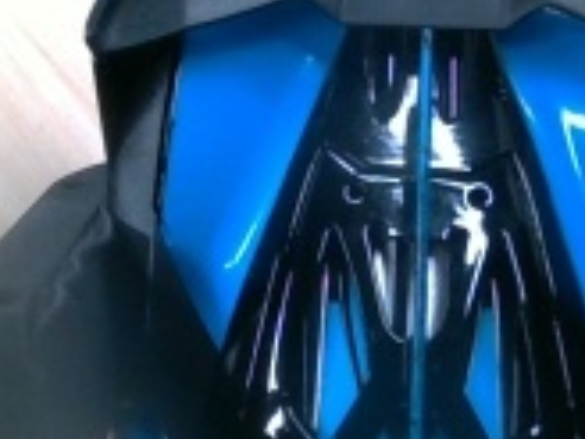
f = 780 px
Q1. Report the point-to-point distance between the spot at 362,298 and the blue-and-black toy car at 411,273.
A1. Approx. 0.2 inches

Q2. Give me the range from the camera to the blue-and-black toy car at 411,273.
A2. Approx. 3.0 inches

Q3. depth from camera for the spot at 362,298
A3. Approx. 3.0 inches

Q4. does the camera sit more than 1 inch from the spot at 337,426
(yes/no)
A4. Yes

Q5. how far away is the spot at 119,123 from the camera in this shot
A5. Approx. 3.2 inches

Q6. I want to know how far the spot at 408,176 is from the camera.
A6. Approx. 3.0 inches

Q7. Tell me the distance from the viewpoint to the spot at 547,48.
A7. Approx. 2.9 inches

